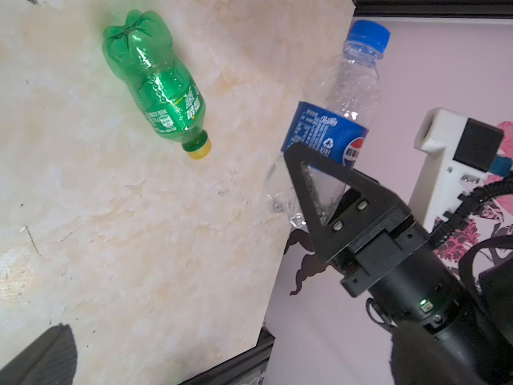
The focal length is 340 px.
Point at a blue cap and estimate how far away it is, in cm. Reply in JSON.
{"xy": [367, 33], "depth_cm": 25.1}
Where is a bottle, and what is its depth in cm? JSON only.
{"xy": [146, 64], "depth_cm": 30.0}
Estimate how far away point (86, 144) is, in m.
0.33
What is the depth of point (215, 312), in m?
0.57
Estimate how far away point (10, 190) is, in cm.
28.3
